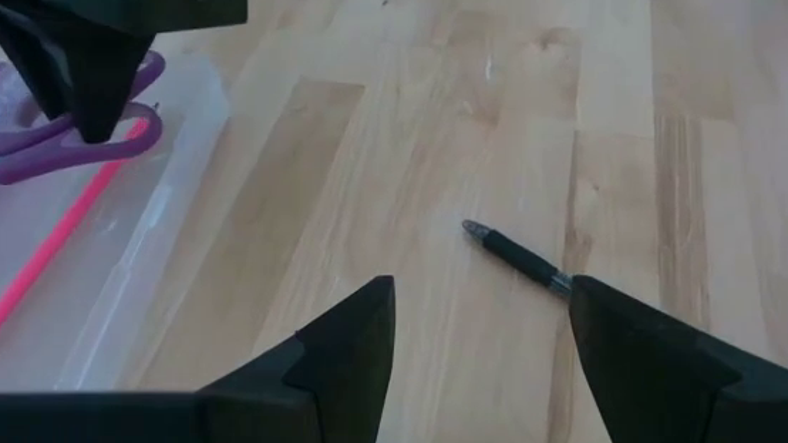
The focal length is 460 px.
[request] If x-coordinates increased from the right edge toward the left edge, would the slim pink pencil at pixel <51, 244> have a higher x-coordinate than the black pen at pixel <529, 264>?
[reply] yes
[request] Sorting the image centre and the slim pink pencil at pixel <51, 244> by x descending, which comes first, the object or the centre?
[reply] the centre
